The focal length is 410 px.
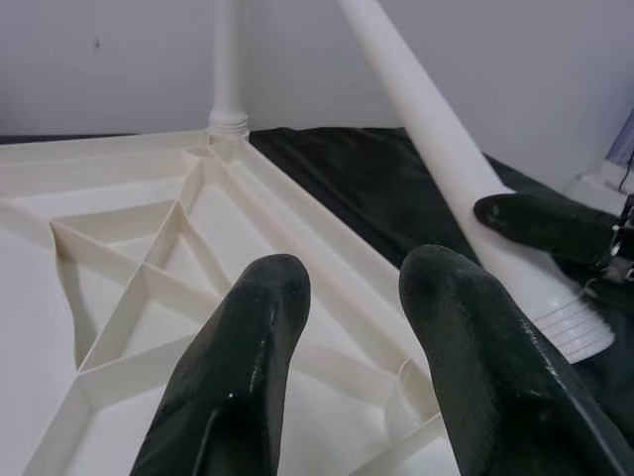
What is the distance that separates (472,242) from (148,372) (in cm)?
21.4

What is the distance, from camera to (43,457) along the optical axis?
0.187m

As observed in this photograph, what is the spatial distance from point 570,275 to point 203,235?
291 millimetres

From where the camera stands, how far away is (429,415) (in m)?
0.235

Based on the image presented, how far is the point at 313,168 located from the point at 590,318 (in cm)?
39.0

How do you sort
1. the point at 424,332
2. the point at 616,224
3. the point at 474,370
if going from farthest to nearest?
the point at 616,224 → the point at 424,332 → the point at 474,370

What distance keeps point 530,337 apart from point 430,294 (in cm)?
2.7

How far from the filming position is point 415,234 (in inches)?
17.26

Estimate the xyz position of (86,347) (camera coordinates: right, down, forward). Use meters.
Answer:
(-0.145, 0.068, 0.248)

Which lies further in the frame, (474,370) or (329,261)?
(329,261)

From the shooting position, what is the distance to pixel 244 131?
523 millimetres

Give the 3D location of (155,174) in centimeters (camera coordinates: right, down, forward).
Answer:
(-18.2, -7.0, 44.2)

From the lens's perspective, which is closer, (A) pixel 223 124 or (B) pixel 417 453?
(B) pixel 417 453

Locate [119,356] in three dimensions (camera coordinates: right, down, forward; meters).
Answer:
(-0.126, 0.074, 0.250)

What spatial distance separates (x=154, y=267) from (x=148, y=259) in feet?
0.053

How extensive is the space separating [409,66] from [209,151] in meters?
0.264

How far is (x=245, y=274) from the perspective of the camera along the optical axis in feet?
0.283

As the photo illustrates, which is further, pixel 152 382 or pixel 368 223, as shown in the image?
pixel 368 223

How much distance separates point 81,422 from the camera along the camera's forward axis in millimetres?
210

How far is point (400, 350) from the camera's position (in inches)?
10.78

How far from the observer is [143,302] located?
287mm

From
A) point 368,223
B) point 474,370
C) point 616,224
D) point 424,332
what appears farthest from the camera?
point 368,223

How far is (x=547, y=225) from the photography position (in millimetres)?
210
